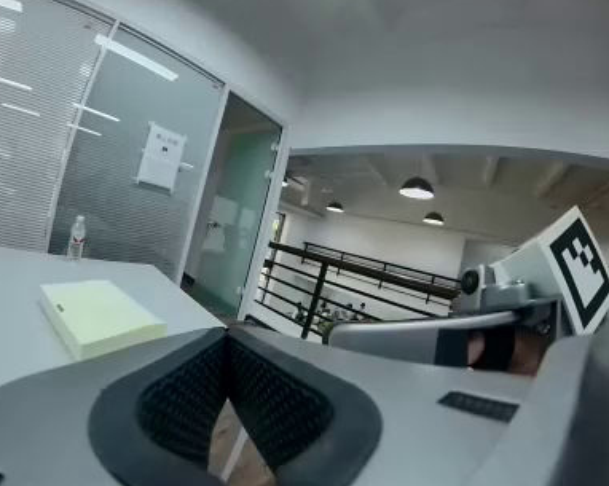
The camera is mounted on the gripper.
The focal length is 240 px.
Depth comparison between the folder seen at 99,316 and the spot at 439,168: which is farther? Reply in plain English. the spot at 439,168
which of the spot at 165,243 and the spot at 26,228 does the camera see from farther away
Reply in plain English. The spot at 165,243 is further.
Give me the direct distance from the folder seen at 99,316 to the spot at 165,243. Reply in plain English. Straight line: 56.4 in.
